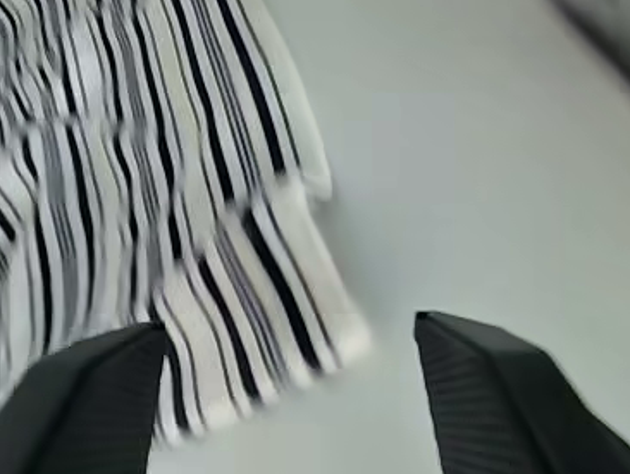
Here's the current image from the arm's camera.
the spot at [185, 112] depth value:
22.3 cm
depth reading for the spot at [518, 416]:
6.3 cm
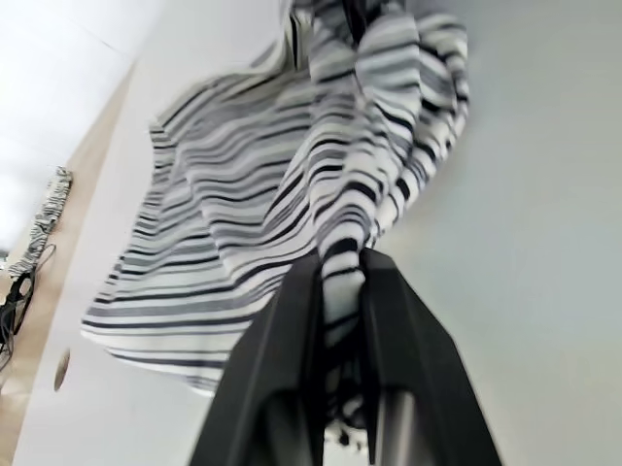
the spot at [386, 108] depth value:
11.7 cm
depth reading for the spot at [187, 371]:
15.8 cm
